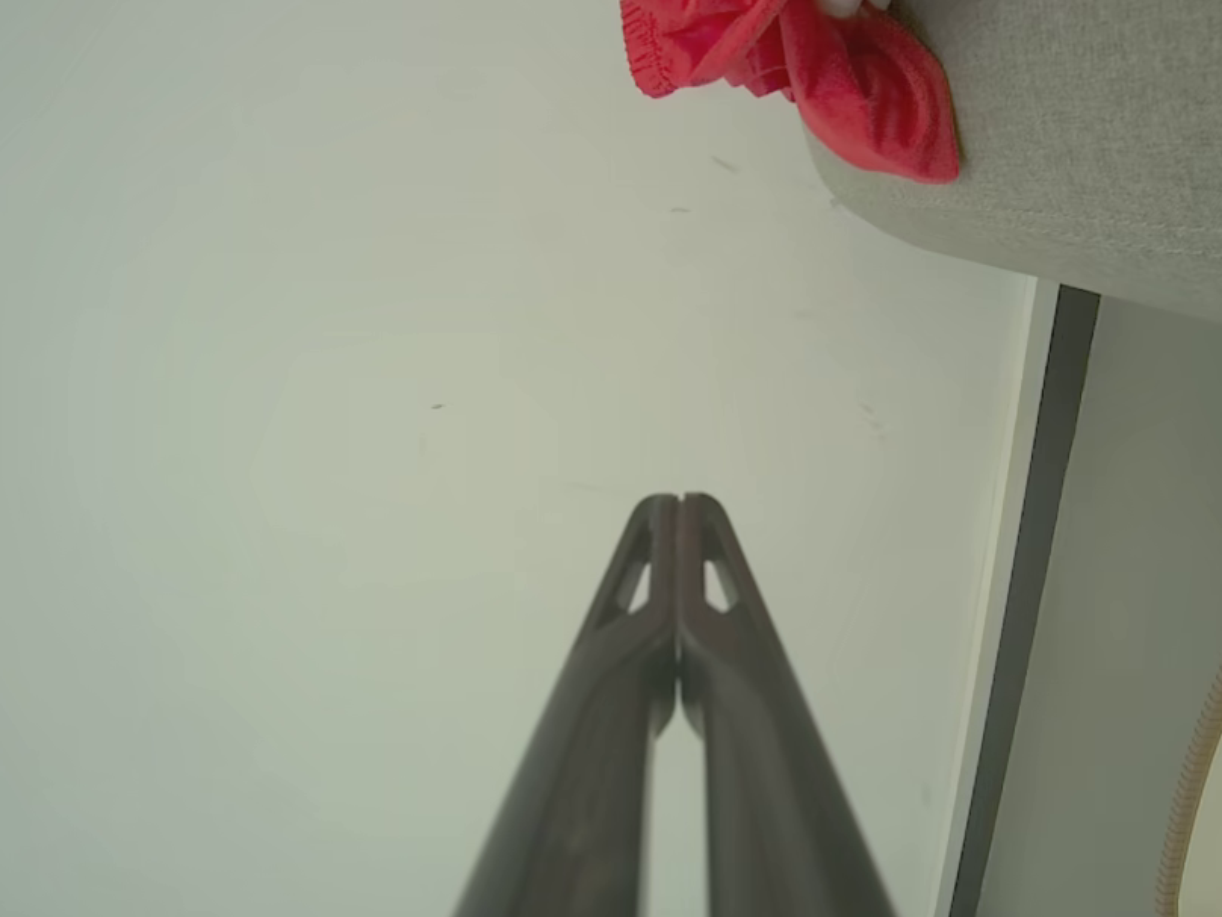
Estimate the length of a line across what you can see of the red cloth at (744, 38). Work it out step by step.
True span ~ 9.8 cm
Endpoints: (625, 38), (914, 38)
Span in pixels = 914 - 625 = 289 px
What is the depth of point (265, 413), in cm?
60.3
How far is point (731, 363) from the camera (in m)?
0.64
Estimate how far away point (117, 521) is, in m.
0.62
